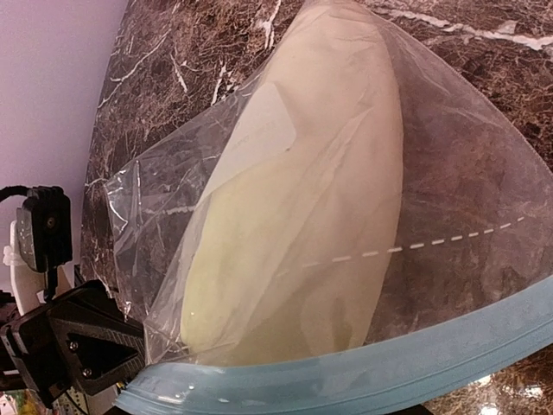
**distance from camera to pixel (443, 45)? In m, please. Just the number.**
0.125

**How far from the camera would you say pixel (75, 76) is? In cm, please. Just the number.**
50.2

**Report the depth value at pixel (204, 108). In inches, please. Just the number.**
10.1

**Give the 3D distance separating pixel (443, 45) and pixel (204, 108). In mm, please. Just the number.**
204

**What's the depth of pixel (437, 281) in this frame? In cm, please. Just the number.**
12.7

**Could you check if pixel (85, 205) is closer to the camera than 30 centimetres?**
No

